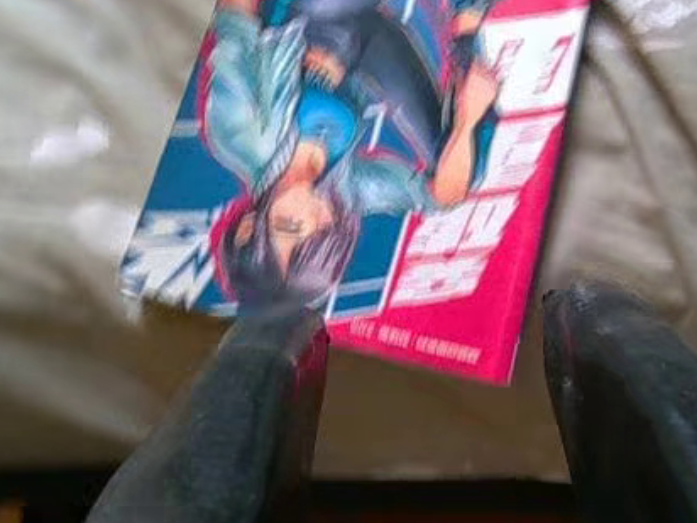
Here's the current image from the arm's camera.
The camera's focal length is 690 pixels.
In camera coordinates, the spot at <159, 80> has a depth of thirty centimetres.
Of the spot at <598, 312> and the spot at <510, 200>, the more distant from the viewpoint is the spot at <510, 200>.
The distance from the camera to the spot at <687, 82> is twenty-seven centimetres.
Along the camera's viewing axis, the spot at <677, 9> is twenty-seven centimetres out.
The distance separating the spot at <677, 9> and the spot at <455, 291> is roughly fifteen centimetres.
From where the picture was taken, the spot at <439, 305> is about twenty-six centimetres away.
